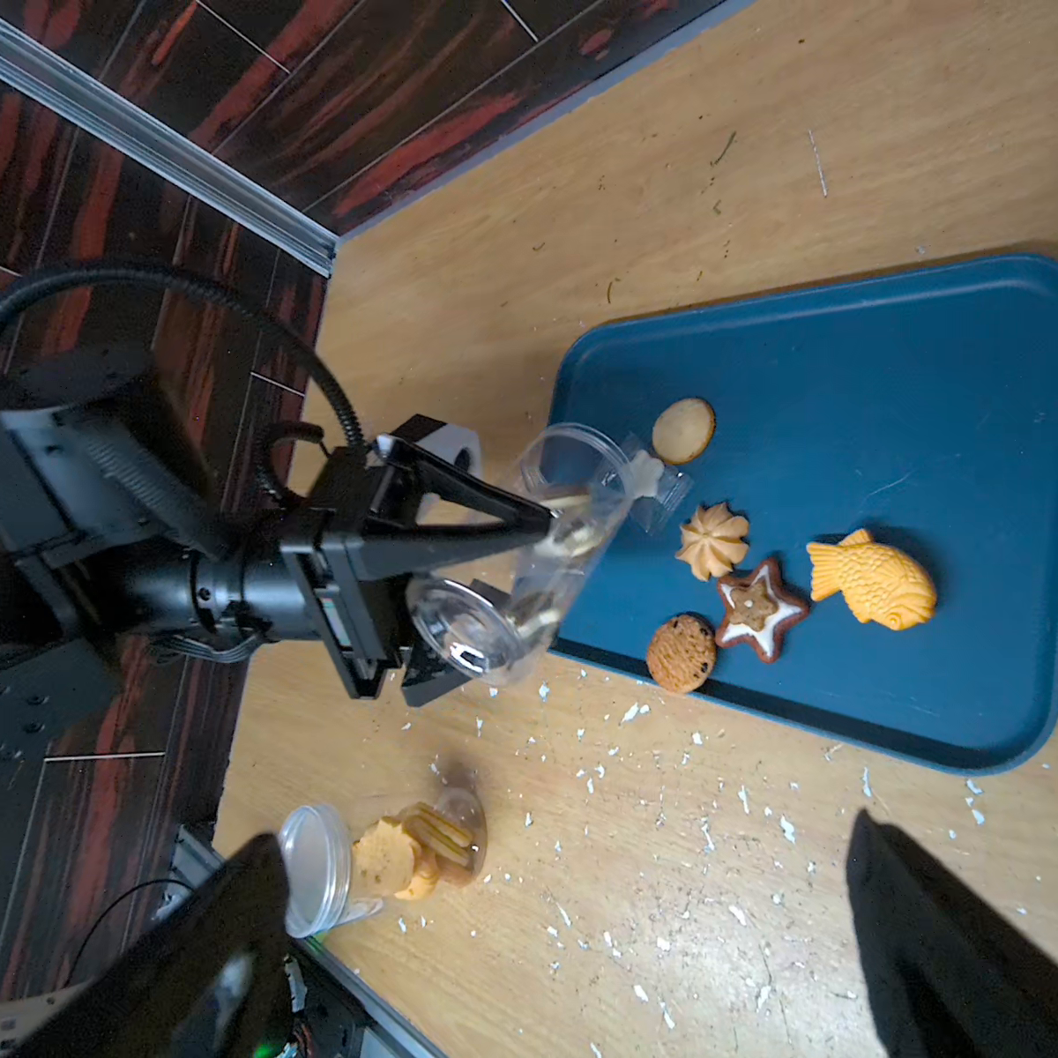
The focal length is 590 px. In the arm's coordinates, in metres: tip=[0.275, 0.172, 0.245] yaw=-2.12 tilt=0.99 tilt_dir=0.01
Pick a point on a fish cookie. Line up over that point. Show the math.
Fish cookie: at (860, 567)
Spot straight below the gripper: (896, 783)
Error right in the image ≈ 0.003 m
Error up in the image ≈ 0.090 m
Image right, in the arm's axes = (cos(yaw), sin(yaw)) = (cos(-2.12), sin(-2.12)) = (-0.522, -0.853)
Image up, in the arm's axes = (-sin(yaw), cos(yaw)) = (0.853, -0.522)
Move = error right × image right + error up × image up = 0.003 × (-0.522, -0.853) + 0.090 × (0.853, -0.522) = (0.075, -0.050) m
Target = tip + move = (0.275, 0.172) + (0.075, -0.050) = (0.350, 0.122) m
Length of the move = √(0.075² + (-0.050)²) = 0.090 m
Lined up to begin with (within 0.02 m)? 0.090 ≥ 0.02, so no
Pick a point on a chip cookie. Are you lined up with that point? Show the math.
Chip cookie: at (684, 644)
Spot straight below the gripper: (896, 783)
Error right in the image ≈ -0.093 m
Error up in the image ≈ 0.064 m
Image right, in the arm's axes = (cos(yaw), sin(yaw)) = (cos(-2.12), sin(-2.12)) = (-0.522, -0.853)
Image up, in the arm's axes = (-sin(yaw), cos(yaw)) = (0.853, -0.522)
Move = error right × image right + error up × image up = -0.093 × (-0.522, -0.853) + 0.064 × (0.853, -0.522) = (0.103, 0.046) m
Target = tip + move = (0.275, 0.172) + (0.103, 0.046) = (0.378, 0.218) m
Length of the move = √(0.103² + 0.046²) = 0.113 m
Lined up (within 0.02 m)? 0.113 ≥ 0.02, so no
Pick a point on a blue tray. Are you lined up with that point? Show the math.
Blue tray: at (896, 394)
Spot straight below the gripper: (896, 783)
Error right in the image ≈ 0.028 m
Error up in the image ≈ 0.173 m
Image right, in the arm's axes = (cos(yaw), sin(yaw)) = (cos(-2.12), sin(-2.12)) = (-0.522, -0.853)
Image up, in the arm's axes = (-sin(yaw), cos(yaw)) = (0.853, -0.522)
Move = error right × image right + error up × image up = 0.028 × (-0.522, -0.853) + 0.173 × (0.853, -0.522) = (0.133, -0.114) m
Target = tip + move = (0.275, 0.172) + (0.133, -0.114) = (0.408, 0.058) m
Length of the move = √(0.133² + (-0.114)²) = 0.175 m
Lined up (within 0.02 m)? 0.175 ≥ 0.02, so no
